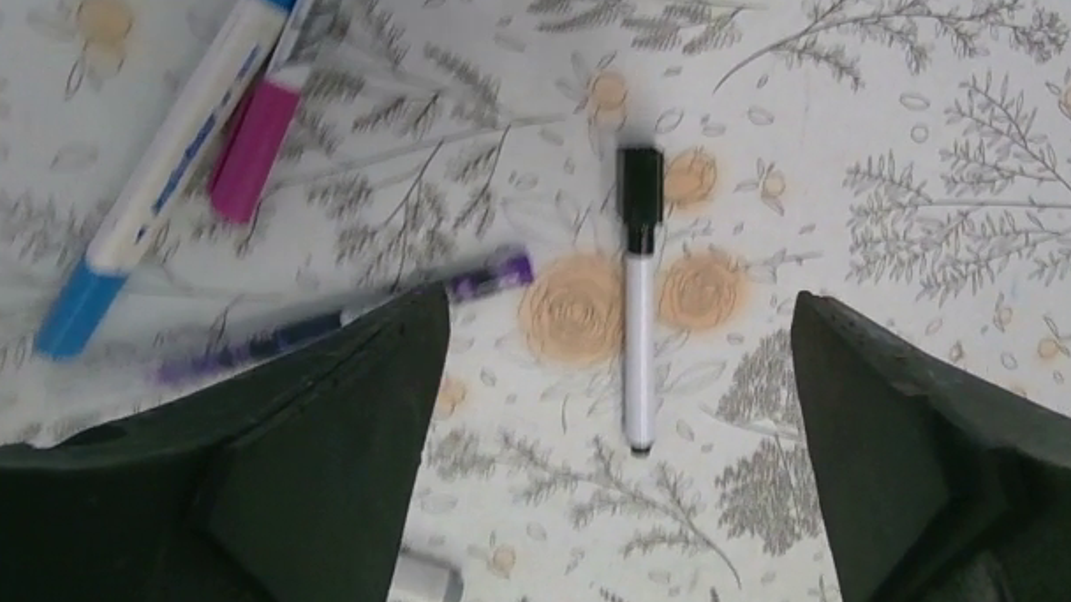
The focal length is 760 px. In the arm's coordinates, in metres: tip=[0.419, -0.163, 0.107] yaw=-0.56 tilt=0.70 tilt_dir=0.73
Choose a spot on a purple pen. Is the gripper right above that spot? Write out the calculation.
Purple pen: pixel (504, 275)
Going straight down, the gripper lands at: (548, 218)
Error right in the image ≈ -0.014 m
Error up in the image ≈ -0.017 m
Image right, in the arm's axes = (cos(yaw), sin(yaw)) = (cos(-0.56), sin(-0.56)) = (0.847, -0.531)
Image up, in the arm's axes = (-sin(yaw), cos(yaw)) = (0.531, 0.847)
Move = error right × image right + error up × image up = -0.014 × (0.847, -0.531) + (-0.017) × (0.531, 0.847) = (-0.021, -0.007) m
New position = tip + move = (0.419, -0.163) + (-0.021, -0.007) = (0.398, -0.170) m
Length of the move = √((-0.021)² + (-0.007)²) = 0.022 m
Lined up (within 0.02 m)? 0.022 ≥ 0.02, so no
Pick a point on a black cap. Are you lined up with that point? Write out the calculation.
Black cap: pixel (640, 161)
Going straight down, the gripper lands at: (548, 218)
Error right in the image ≈ 0.027 m
Error up in the image ≈ 0.018 m
Image right, in the arm's axes = (cos(yaw), sin(yaw)) = (cos(-0.56), sin(-0.56)) = (0.847, -0.531)
Image up, in the arm's axes = (-sin(yaw), cos(yaw)) = (0.531, 0.847)
Move = error right × image right + error up × image up = 0.027 × (0.847, -0.531) + 0.018 × (0.531, 0.847) = (0.032, 0.001) m
New position = tip + move = (0.419, -0.163) + (0.032, 0.001) = (0.451, -0.162) m
Length of the move = √(0.032² + 0.001²) = 0.032 m
Lined up (within 0.02 m)? 0.032 ≥ 0.02, so no
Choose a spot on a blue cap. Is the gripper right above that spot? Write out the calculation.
Blue cap: pixel (80, 307)
Going straight down, the gripper lands at: (548, 218)
Error right in the image ≈ -0.131 m
Error up in the image ≈ -0.019 m
Image right, in the arm's axes = (cos(yaw), sin(yaw)) = (cos(-0.56), sin(-0.56)) = (0.847, -0.531)
Image up, in the arm's axes = (-sin(yaw), cos(yaw)) = (0.531, 0.847)
Move = error right × image right + error up × image up = -0.131 × (0.847, -0.531) + (-0.019) × (0.531, 0.847) = (-0.121, 0.053) m
New position = tip + move = (0.419, -0.163) + (-0.121, 0.053) = (0.298, -0.110) m
Length of the move = √((-0.121)² + 0.053²) = 0.132 m
Lined up (within 0.02 m)? 0.132 ≥ 0.02, so no
